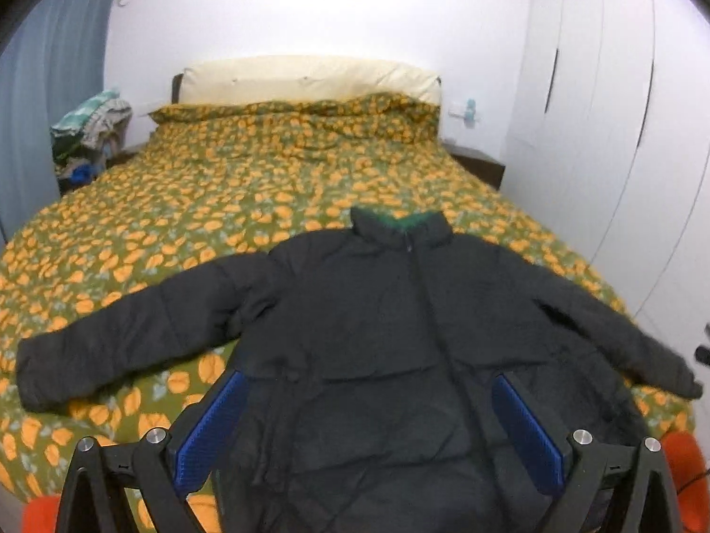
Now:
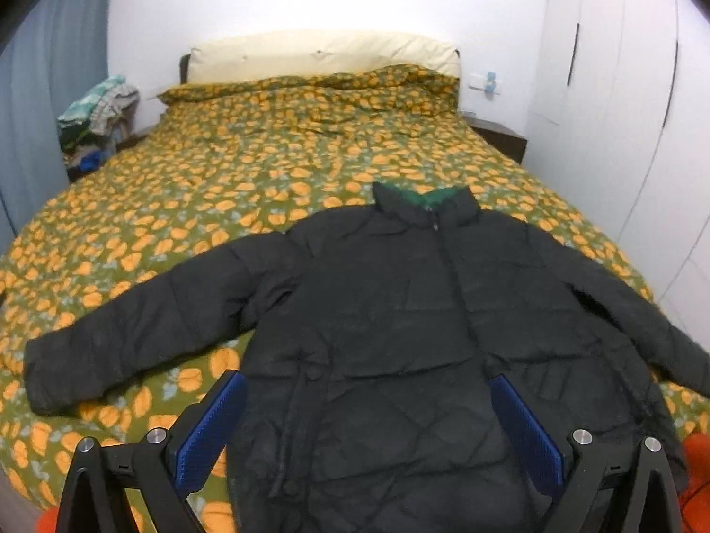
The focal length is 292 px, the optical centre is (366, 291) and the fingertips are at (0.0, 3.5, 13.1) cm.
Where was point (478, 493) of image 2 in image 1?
[447, 484]
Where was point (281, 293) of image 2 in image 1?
[264, 306]
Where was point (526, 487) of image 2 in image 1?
[494, 478]
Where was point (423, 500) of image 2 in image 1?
[394, 490]
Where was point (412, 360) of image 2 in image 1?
[384, 366]
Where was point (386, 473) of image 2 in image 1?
[359, 465]
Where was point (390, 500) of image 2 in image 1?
[363, 489]
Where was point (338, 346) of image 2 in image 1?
[315, 353]
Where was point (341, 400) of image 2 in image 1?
[317, 400]
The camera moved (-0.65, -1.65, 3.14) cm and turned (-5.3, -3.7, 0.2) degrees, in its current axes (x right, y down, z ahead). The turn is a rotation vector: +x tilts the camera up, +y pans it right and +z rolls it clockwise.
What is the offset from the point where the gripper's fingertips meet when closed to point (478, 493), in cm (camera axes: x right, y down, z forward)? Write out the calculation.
In image 1: (447, 484)
Lens distortion: too large to triangulate
Depth by eye: about 17.8 cm
Right of the camera: about 8.9 cm
Down from the camera: about 16.0 cm
Offset = (right, down, depth) - fingertips = (8.9, 16.0, 17.8) - (0.0, 3.5, 13.1) = (8.9, 12.5, 4.7) cm
Between the fingers? no
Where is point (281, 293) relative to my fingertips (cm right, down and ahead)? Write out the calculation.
In image 1: (264, 306)
Lens distortion: too large to triangulate
Depth by eye: about 34.8 cm
Right of the camera: about -10.5 cm
Down from the camera: about 0.2 cm
Offset = (right, down, depth) - fingertips = (-10.5, 0.2, 34.8) - (0.0, 3.5, 13.1) = (-10.5, -3.3, 21.7) cm
Between the fingers? no
